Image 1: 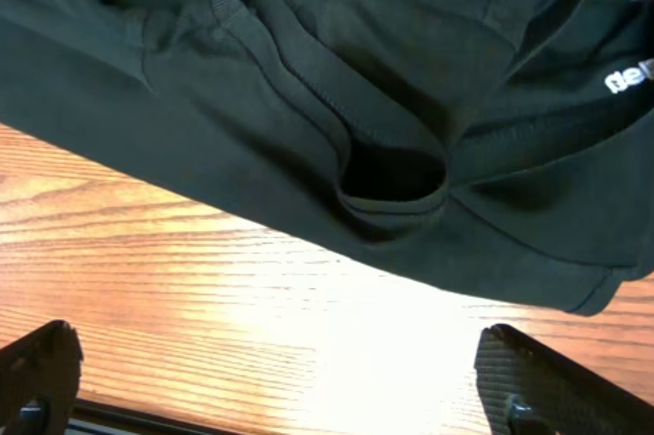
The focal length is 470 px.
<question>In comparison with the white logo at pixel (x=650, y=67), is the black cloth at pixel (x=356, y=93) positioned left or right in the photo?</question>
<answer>left</answer>
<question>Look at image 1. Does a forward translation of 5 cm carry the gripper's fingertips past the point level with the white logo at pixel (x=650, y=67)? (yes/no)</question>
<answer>no</answer>
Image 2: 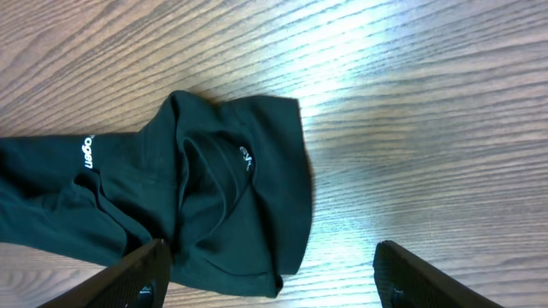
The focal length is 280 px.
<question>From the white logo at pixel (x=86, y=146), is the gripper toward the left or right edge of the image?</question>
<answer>right</answer>
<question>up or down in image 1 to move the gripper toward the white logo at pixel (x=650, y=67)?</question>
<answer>up</answer>
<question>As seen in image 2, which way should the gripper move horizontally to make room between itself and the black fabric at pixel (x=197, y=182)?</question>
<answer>right</answer>
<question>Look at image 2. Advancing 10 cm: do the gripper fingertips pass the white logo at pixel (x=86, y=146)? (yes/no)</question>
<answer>no</answer>
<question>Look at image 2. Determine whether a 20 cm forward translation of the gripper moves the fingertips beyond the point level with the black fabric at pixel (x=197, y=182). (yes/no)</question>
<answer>yes</answer>
